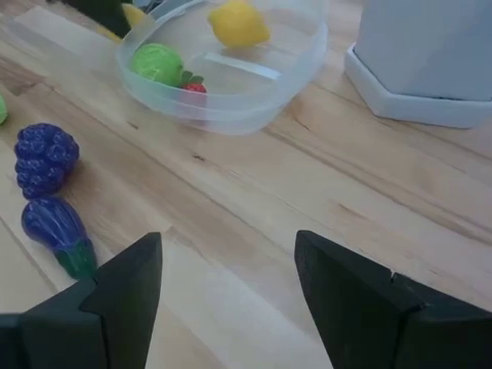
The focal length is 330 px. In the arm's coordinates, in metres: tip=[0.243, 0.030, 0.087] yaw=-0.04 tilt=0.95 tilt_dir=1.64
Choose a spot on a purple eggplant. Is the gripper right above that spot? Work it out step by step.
Purple eggplant: pixel (51, 224)
Spot straight below the gripper: (241, 319)
Error right in the picture ≈ -0.126 m
Error up in the picture ≈ 0.059 m
Picture right, in the arm's axes = (cos(yaw), sin(yaw)) = (cos(-0.04), sin(-0.04)) = (0.999, -0.040)
Picture up, in the arm's axes = (-sin(yaw), cos(yaw)) = (0.040, 0.999)
Move = error right × picture right + error up × picture up = -0.126 × (0.999, -0.040) + 0.059 × (0.040, 0.999) = (-0.124, 0.064) m
Target = tip + move = (0.243, 0.030) + (-0.124, 0.064) = (0.119, 0.094) m
Length of the move = √((-0.124)² + 0.064²) = 0.140 m
Lined up (within 0.02 m)? 0.140 ≥ 0.02, so no
